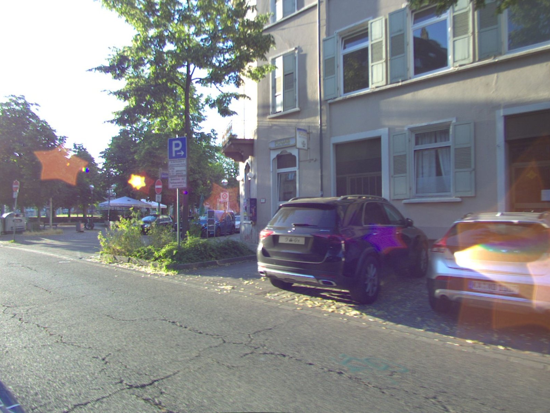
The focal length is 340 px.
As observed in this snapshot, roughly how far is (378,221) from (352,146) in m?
7.23

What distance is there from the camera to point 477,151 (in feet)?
33.8

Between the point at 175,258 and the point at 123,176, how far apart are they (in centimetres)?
2967

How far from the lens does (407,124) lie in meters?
11.6

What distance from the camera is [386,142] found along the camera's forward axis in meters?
12.0

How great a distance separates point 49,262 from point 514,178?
14547 millimetres

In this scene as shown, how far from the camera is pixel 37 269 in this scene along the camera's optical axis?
9.19 m

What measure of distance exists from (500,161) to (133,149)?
29604 mm

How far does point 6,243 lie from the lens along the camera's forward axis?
56.8ft

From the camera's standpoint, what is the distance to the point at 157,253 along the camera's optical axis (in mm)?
10018

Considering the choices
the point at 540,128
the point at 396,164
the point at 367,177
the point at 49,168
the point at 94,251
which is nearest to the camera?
the point at 540,128

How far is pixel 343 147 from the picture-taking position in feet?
43.4

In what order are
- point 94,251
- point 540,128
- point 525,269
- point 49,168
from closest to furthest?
point 525,269, point 540,128, point 94,251, point 49,168

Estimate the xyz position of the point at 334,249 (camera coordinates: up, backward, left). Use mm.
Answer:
(-621, -5141, -888)

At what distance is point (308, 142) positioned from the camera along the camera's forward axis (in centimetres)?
1396

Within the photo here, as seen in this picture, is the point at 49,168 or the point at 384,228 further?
the point at 49,168

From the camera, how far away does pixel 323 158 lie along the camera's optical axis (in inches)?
526

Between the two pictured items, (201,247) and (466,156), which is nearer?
(201,247)

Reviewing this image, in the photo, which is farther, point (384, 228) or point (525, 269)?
point (384, 228)

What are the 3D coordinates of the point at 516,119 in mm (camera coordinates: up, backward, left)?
(2337, -9806, -6655)

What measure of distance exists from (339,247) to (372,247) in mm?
745

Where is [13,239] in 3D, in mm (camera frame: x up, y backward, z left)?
(-1936, -20173, 15977)

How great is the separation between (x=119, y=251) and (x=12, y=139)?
68.1 feet
